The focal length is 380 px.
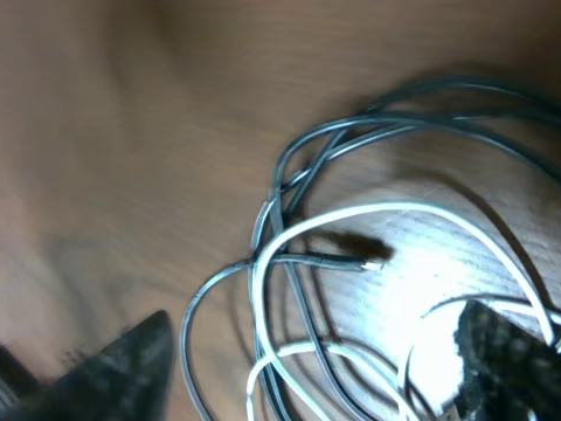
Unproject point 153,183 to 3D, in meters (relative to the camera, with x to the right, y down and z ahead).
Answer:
(-0.075, -0.016, 0.231)

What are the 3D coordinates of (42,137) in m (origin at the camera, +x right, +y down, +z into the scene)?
(-0.182, -0.056, 0.303)

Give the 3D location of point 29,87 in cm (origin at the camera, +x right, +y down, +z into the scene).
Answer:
(-18.9, -9.4, 30.0)

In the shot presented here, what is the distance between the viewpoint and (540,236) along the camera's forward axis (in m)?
0.12

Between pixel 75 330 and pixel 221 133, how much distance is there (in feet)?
0.82

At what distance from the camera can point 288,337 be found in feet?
0.63

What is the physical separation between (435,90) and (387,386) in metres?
0.12

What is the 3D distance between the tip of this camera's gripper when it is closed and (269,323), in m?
0.10

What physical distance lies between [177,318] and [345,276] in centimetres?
13.0

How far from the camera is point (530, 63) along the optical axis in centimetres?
10.9

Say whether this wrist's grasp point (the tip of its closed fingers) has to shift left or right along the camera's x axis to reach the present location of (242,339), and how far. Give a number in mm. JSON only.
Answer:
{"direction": "left", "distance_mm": 27}

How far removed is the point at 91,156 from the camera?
26.6 cm

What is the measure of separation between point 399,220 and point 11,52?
0.33 meters

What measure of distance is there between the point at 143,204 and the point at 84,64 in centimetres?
9.8

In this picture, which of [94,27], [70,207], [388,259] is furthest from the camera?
[70,207]

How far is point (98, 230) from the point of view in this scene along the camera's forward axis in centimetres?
28.1

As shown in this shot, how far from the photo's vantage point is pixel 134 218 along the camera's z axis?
0.25 m

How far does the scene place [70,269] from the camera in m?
0.32

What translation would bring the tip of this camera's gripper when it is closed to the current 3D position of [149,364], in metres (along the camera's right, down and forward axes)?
(-0.037, 0.000, -0.007)

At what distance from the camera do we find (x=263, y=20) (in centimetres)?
16.3

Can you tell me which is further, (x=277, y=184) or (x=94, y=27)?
(x=94, y=27)

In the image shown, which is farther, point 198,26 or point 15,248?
point 15,248

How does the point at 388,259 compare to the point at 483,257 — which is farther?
the point at 388,259

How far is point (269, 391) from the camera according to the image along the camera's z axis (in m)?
0.20

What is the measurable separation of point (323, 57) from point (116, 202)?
0.577 feet

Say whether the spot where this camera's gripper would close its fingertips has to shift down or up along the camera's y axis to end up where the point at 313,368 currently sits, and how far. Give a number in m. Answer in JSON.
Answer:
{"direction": "down", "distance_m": 0.043}

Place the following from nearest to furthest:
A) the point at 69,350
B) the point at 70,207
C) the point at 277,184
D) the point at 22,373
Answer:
the point at 277,184 < the point at 70,207 < the point at 69,350 < the point at 22,373
